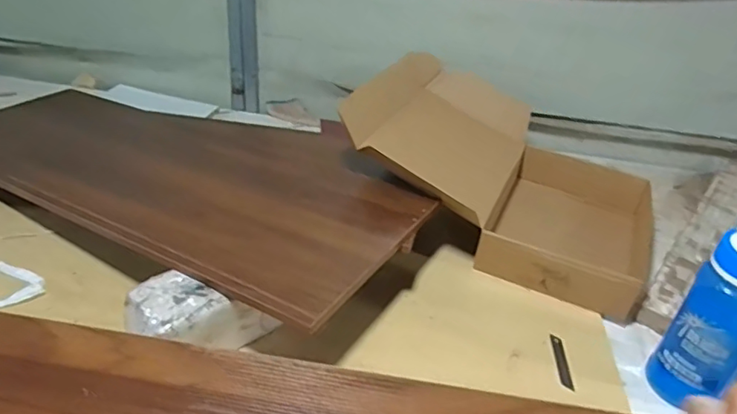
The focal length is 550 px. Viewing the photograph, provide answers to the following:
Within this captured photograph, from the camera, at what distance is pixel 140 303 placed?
2.313ft

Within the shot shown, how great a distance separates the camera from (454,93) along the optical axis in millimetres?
1210

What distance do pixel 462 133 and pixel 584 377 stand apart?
0.536 metres

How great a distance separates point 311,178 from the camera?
1.009 metres

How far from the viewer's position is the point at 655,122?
1301 mm

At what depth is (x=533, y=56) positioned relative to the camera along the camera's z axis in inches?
54.29

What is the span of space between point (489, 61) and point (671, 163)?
500 mm

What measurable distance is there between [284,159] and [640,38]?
0.873 metres

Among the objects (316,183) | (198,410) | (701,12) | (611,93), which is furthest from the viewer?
(611,93)

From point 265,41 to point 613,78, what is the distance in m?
0.837

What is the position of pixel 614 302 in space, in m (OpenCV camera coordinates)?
(0.395, 0.154, 0.893)

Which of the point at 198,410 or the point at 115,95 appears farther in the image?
the point at 115,95

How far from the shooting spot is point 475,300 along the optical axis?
0.909m

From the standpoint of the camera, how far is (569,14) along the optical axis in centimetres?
133.1

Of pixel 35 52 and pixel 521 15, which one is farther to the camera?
pixel 35 52

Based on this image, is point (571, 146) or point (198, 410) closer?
point (198, 410)

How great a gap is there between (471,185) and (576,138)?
0.515 meters

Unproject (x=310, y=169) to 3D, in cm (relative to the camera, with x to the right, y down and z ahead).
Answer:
(-10.7, -7.0, 103.3)

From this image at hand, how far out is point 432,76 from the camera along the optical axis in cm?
122.6

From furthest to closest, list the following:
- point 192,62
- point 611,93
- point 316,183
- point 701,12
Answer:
point 192,62, point 611,93, point 701,12, point 316,183

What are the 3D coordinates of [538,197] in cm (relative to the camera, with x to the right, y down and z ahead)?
(35.3, -1.9, 115.3)

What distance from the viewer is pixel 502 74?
1.408 metres

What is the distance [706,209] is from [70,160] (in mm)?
1260
